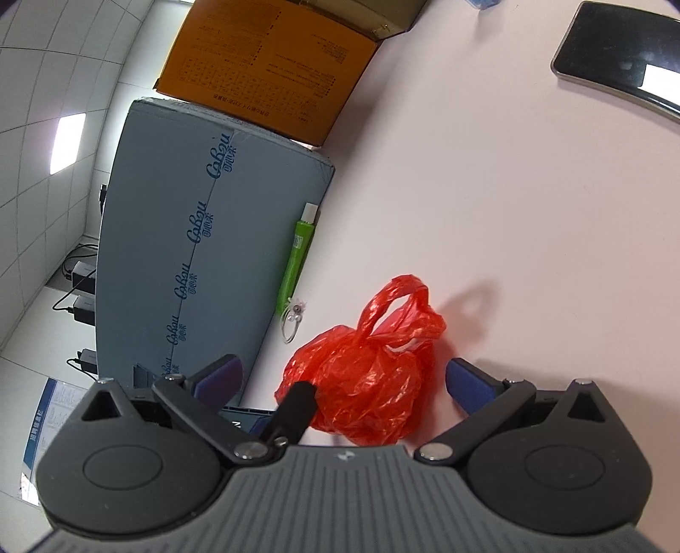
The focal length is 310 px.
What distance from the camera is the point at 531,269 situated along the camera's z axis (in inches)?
5.01

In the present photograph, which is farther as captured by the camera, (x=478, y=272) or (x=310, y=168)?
(x=310, y=168)

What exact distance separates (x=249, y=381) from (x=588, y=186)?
20.09 inches

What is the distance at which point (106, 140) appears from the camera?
2.804 m

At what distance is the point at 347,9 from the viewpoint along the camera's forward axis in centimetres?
29.6

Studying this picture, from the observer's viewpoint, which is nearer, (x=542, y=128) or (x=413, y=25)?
(x=542, y=128)

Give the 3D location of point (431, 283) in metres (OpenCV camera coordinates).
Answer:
(0.053, 0.001, 0.187)

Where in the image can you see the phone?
(624,55)

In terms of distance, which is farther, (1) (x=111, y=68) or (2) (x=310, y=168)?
(1) (x=111, y=68)

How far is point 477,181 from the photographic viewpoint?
17.0 centimetres

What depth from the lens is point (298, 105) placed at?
409mm

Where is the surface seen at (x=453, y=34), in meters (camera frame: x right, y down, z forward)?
(0.103, -0.232, 0.216)

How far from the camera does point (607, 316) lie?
89 millimetres

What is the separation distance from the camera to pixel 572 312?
104 millimetres

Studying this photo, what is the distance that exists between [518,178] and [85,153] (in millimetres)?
4208

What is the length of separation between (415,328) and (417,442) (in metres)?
0.071

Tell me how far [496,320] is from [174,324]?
415mm

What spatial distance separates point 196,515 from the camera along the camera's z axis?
0.037 meters
